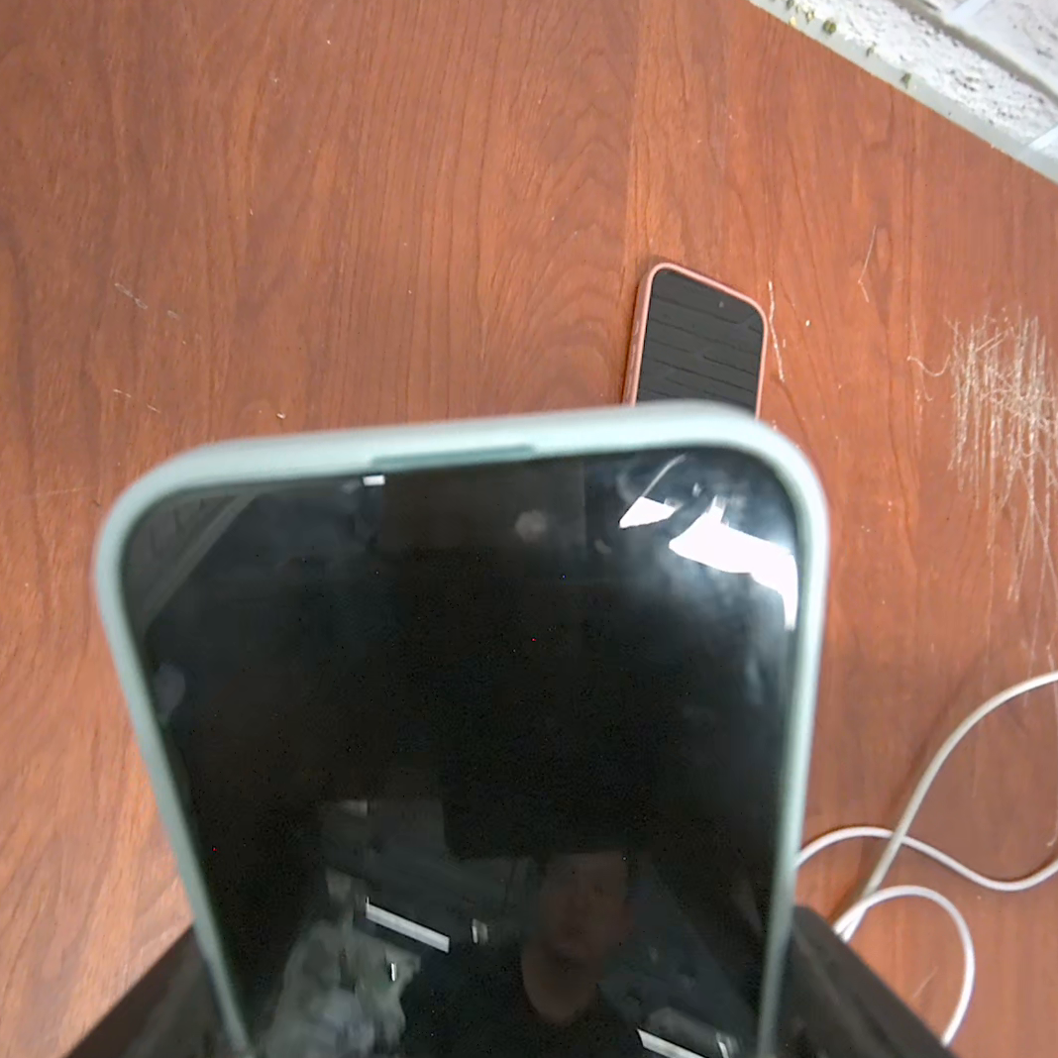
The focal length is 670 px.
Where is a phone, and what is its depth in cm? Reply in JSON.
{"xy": [593, 548], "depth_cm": 7.0}
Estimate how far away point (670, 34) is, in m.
0.35
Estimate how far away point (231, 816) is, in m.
0.08
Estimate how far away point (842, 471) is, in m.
0.37
